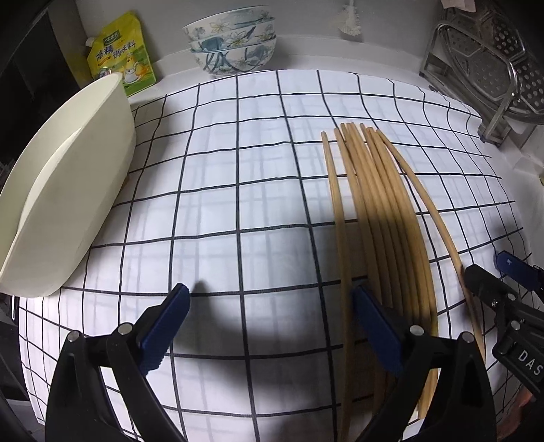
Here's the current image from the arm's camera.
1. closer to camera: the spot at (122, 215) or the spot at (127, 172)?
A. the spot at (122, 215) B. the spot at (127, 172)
A
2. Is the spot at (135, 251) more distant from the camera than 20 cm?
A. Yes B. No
B
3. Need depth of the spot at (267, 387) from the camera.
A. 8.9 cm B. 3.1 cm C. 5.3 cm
A
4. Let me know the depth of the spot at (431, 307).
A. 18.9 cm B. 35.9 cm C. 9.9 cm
C
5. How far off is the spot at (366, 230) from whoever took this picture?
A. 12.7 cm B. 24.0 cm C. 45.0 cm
A
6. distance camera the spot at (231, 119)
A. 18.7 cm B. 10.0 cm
A
